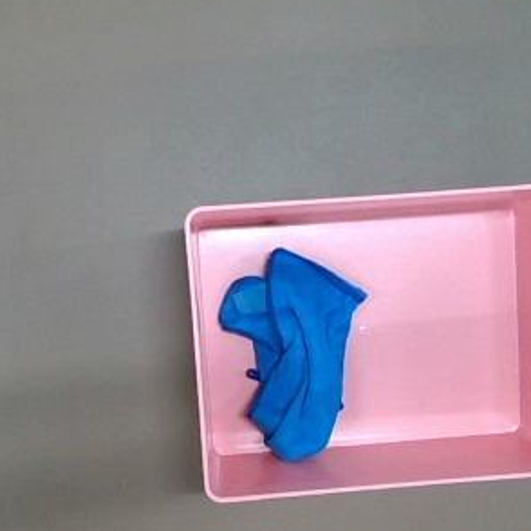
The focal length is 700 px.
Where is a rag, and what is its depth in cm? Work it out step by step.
Position in the image: (291, 351)
Edges: (264, 441), (302, 257)
Apparent size = sqrt((302 - 264)^2 + (441 - 257)^2) = 188 px
Real size: about 17.3 cm
Distance = focal length * real size / apparent size = 700 * 17.3 / 188 = 64.4 cm
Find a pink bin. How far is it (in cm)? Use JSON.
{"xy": [452, 324], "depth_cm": 66.2}
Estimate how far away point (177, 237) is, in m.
0.65
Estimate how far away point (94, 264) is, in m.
0.65
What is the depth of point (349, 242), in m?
0.65
